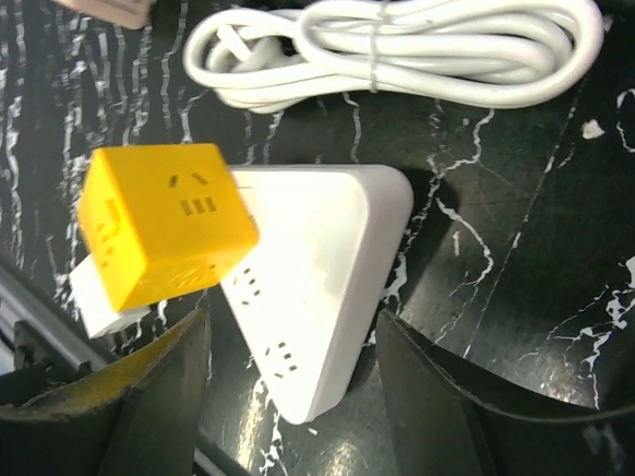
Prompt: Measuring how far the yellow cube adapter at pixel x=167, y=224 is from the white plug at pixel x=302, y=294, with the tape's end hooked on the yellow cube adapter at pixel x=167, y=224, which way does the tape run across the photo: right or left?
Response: Right

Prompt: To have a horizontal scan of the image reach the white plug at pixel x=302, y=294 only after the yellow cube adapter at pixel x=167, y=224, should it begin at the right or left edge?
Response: Left

